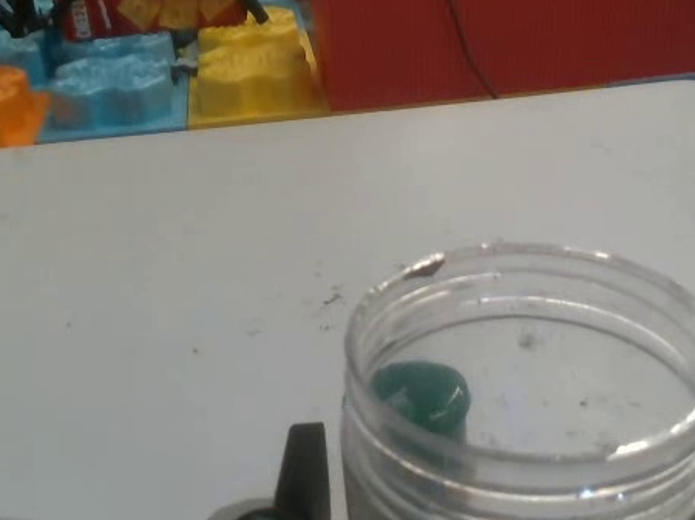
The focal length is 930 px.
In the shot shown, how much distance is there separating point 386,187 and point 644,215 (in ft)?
0.510

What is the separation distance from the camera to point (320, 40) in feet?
3.060

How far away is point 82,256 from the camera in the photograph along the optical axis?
532 mm

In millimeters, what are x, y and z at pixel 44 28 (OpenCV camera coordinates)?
(-319, -244, 1000)

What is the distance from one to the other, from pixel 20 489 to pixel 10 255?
0.197 metres

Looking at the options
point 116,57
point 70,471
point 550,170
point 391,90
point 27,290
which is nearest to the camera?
point 70,471

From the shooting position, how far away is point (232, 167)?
0.625 meters

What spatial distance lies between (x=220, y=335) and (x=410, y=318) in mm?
297

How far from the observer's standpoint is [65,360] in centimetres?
44.8

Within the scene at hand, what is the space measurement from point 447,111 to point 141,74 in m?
0.389

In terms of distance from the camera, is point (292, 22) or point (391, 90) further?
point (292, 22)

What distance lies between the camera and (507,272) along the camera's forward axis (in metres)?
0.177

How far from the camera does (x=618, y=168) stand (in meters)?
0.595

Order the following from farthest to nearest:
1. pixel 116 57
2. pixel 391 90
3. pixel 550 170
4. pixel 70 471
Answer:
pixel 116 57 → pixel 391 90 → pixel 550 170 → pixel 70 471

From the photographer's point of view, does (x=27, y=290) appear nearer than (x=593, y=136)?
Yes

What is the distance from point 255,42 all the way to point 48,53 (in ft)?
0.759

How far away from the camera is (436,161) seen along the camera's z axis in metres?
0.617

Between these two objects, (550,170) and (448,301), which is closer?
(448,301)

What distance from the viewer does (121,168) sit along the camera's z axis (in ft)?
2.068

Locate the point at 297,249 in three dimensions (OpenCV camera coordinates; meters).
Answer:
(-0.028, -0.006, 0.528)

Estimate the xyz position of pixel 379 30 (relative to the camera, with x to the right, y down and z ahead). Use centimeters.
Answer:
(3.0, -21.9, 89.6)

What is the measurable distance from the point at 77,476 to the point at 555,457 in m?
0.294

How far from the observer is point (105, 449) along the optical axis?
393 millimetres
